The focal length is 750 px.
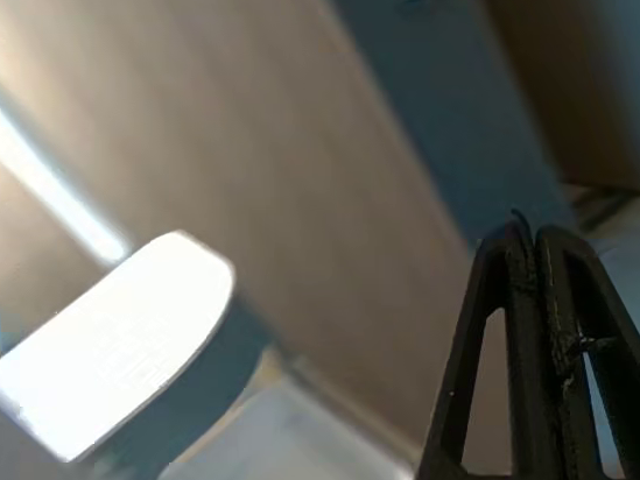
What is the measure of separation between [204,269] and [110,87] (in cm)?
42.6

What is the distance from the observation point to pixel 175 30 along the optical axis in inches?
40.07

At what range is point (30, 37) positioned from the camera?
947mm

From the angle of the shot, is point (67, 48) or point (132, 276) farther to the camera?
point (67, 48)

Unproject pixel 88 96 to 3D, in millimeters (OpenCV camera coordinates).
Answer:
(-264, -167, 982)

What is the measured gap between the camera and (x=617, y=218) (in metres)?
2.23

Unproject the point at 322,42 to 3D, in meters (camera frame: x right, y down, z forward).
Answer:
(0.009, -0.273, 1.102)

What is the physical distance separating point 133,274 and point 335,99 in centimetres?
49.7

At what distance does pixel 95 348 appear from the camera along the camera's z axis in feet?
2.09

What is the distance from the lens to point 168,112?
1.03 m

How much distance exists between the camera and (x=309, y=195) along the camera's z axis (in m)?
1.13

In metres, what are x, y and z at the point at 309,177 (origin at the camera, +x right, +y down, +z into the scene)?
(-0.010, -0.088, 1.123)

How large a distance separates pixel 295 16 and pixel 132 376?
26.07 inches

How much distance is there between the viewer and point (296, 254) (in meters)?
1.13

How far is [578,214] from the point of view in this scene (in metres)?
2.31

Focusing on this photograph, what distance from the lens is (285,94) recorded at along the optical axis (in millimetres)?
1083

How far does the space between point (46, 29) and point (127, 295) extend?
0.41 meters

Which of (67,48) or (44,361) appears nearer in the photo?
(44,361)

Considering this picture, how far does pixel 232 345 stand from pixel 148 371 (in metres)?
0.09

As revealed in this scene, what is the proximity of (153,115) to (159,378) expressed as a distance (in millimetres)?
548
